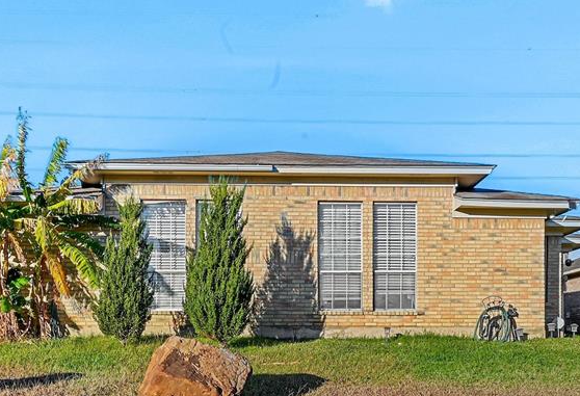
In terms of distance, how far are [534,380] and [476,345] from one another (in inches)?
121

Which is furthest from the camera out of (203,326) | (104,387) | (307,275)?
(307,275)

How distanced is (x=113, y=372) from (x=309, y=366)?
2.87m

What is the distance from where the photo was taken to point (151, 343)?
457 inches

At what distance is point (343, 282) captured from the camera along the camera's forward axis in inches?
534

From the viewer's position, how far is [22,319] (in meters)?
12.7

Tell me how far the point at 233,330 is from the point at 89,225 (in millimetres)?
4144

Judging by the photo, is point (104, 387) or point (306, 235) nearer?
point (104, 387)

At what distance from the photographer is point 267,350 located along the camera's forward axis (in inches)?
427

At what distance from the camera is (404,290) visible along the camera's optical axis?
44.6ft

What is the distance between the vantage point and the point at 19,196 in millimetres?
13427

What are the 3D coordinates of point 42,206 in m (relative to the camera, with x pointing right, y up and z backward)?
(-5.01, -0.18, -12.66)

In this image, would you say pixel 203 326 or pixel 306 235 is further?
pixel 306 235

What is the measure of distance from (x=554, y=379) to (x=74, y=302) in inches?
369

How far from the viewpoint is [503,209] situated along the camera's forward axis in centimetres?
1379

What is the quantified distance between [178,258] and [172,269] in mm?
278

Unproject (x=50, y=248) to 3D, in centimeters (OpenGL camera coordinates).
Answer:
(-486, -104, -1263)

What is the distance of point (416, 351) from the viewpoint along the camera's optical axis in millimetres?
10684

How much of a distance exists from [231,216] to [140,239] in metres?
1.83

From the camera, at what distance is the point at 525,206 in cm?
1366

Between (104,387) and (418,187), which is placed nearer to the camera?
(104,387)

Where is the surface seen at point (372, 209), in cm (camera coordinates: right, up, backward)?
(179, -27, -1377)

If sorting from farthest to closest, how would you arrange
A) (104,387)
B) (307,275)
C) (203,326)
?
(307,275), (203,326), (104,387)
